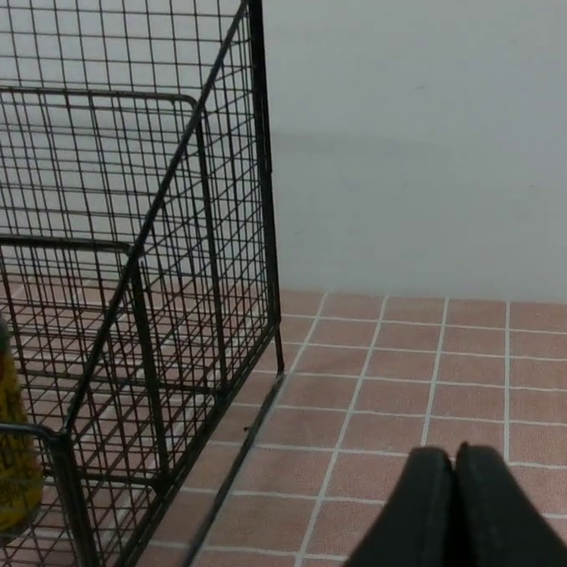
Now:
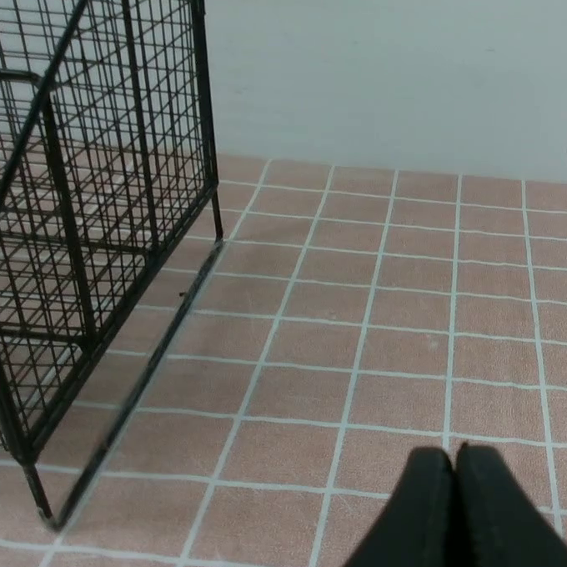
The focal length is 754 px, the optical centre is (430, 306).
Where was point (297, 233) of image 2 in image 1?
[353, 364]
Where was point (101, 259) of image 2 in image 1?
[176, 400]
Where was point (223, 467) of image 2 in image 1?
out of view
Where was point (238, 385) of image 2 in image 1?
[299, 521]
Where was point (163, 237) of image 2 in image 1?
[231, 375]
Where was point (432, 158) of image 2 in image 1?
[480, 286]
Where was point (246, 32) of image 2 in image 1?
[306, 179]
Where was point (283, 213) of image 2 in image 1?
[340, 344]
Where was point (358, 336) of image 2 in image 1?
hidden
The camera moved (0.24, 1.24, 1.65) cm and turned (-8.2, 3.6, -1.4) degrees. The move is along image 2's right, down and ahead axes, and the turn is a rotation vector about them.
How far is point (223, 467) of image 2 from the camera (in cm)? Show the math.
Match in image 1: out of view, so can't triangulate
Depth ≈ 32.9 cm
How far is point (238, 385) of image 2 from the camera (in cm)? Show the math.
Match in image 1: (299, 521)
Lens distortion: small
With the camera's turn undone = (299, 521) rotated by (8.2, -3.6, 1.4) degrees = (250, 406)
Disparity in y = 406 - 385 = 21 px
Pixels from centre = 406 - 306 = 100 px
Depth = (focal length · move down - pixels from centre · move ahead) / disparity = (754 · 1.24 - 100 · 1.65) / 21 = (934.96 - 165) / 21 = 769.96 / 21 = 36.7 cm
